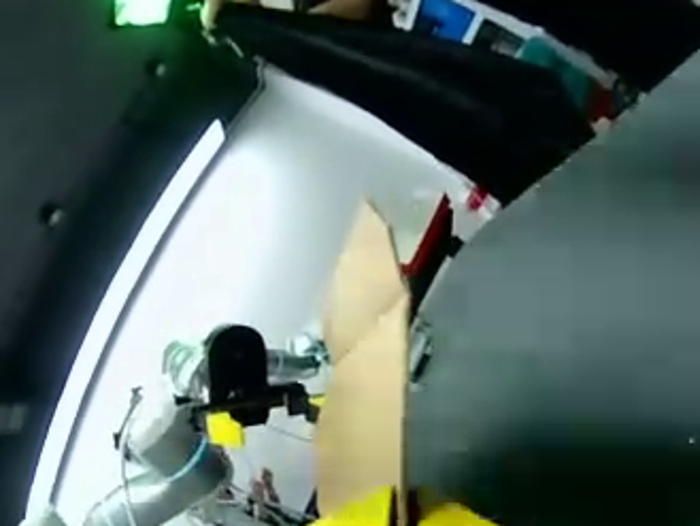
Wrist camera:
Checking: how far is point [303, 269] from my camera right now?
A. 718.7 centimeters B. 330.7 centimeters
B
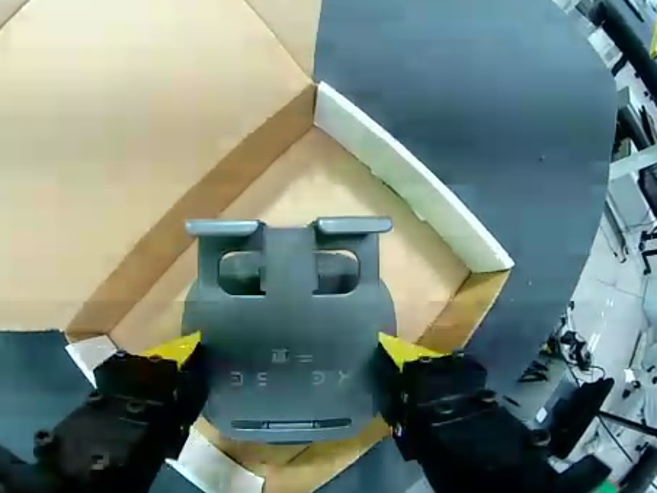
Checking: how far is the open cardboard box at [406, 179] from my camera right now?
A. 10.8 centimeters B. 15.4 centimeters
B
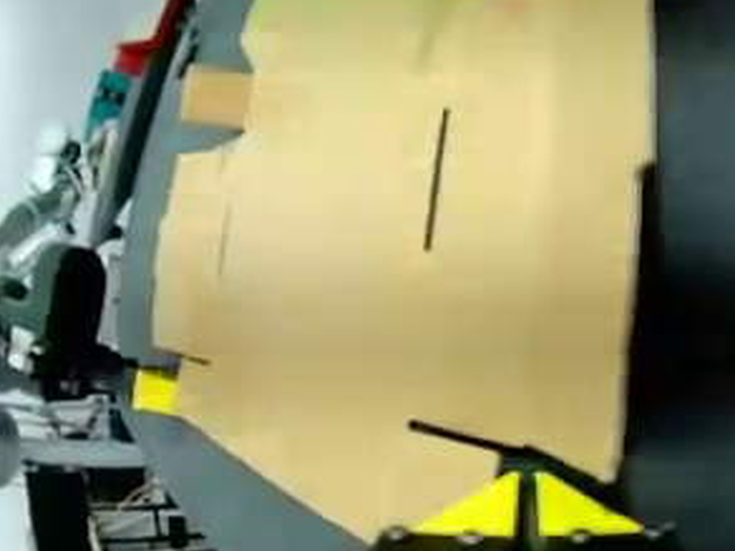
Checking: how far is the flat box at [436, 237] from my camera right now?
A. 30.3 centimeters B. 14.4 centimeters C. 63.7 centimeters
B
